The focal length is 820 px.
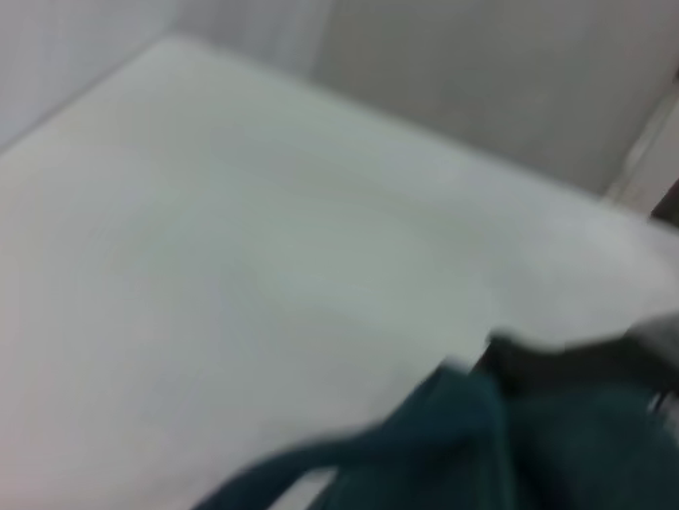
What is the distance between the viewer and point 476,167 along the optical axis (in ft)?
2.582

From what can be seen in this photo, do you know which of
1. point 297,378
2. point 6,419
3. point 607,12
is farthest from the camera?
point 607,12

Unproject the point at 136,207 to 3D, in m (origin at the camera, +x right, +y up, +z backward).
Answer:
(-0.144, 0.034, -0.576)

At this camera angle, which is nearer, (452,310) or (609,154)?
(452,310)

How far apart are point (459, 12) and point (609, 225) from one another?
2.961ft

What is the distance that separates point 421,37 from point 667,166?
0.550 meters

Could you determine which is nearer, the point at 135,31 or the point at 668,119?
the point at 135,31

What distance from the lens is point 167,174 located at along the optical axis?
619 millimetres

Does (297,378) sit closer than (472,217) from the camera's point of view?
Yes

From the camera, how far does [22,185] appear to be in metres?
0.552

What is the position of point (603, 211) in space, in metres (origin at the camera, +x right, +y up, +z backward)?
(0.249, 0.041, -0.796)

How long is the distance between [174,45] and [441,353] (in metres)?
0.408

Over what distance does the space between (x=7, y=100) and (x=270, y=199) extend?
20.4 cm

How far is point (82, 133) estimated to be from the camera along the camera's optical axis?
620 mm

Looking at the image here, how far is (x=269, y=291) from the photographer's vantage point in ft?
1.816

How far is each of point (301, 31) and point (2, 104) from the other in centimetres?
95.6

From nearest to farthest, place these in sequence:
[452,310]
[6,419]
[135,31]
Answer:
[6,419] → [452,310] → [135,31]

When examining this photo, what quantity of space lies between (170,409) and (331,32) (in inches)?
51.63

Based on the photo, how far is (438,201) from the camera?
28.21 inches

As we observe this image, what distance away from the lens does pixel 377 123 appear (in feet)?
2.590

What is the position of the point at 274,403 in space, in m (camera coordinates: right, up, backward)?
(-0.038, -0.086, -0.479)

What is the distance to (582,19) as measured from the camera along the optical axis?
153.9 cm

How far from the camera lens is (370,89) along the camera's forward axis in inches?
66.85
